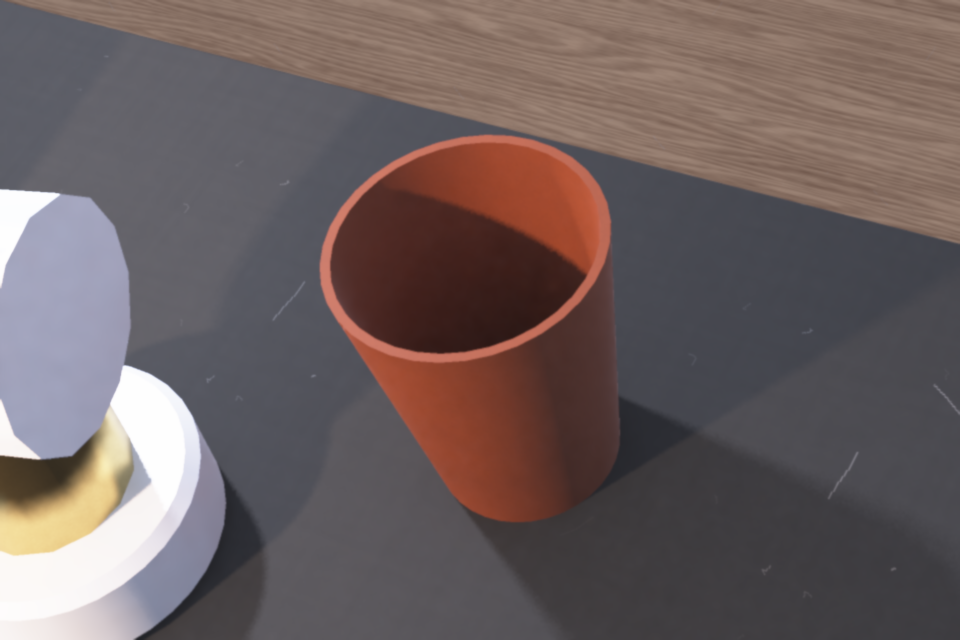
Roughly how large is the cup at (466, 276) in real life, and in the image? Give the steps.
Actual size: about 12.0 cm
Edge pixels: (460, 138), (477, 512)
Size in pixels = sqrt((477 - 460)^2 + (512 - 138)^2) = 374 px
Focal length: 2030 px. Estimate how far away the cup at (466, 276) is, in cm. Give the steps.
Distance = focal length * actual size / size in pixels = 2030 * 12.0 / 374 = 65.1 cm
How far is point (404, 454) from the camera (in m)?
0.672
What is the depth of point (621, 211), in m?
0.719
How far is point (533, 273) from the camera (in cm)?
64.5
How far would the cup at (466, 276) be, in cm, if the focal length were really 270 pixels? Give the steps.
Distance = focal length * actual size / size in pixels = 270 * 12.0 / 374 = 8.7 cm
